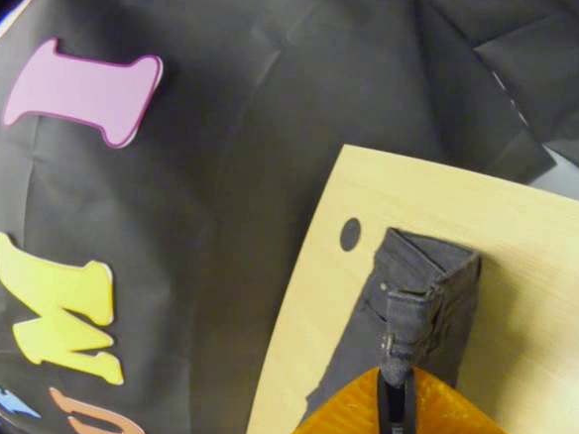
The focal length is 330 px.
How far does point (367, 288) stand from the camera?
0.384 metres

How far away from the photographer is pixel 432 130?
0.576 m

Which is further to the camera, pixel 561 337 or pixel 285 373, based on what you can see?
pixel 285 373

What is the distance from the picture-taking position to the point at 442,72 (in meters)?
0.547

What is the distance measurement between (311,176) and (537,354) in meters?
0.505

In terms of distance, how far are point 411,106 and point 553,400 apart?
0.588 meters

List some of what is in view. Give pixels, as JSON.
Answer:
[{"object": "waist", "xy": [416, 308]}]

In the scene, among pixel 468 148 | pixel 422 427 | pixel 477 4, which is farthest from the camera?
pixel 468 148

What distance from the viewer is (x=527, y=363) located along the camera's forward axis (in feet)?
0.583

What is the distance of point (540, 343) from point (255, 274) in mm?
511

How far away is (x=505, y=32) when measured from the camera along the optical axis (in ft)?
1.489

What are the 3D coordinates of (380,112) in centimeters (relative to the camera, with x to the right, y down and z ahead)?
(16.1, -23.1, 56.1)

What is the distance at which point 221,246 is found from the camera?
0.566 meters

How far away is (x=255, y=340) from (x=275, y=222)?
30.3 cm

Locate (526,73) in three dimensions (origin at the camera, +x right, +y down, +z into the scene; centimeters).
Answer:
(52.8, -42.1, 53.2)

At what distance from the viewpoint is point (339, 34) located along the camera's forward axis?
0.481 meters

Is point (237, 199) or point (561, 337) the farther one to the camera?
point (237, 199)

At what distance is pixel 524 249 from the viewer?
0.705 feet
